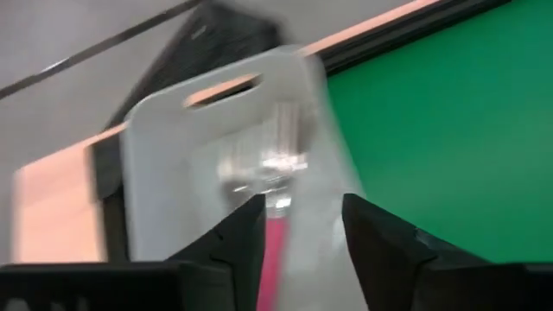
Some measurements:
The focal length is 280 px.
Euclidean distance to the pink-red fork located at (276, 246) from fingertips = 0.13 m
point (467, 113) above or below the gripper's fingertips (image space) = above
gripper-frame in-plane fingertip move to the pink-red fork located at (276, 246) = left: 0.01 m / down: 0.09 m
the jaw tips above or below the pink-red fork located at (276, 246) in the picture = above
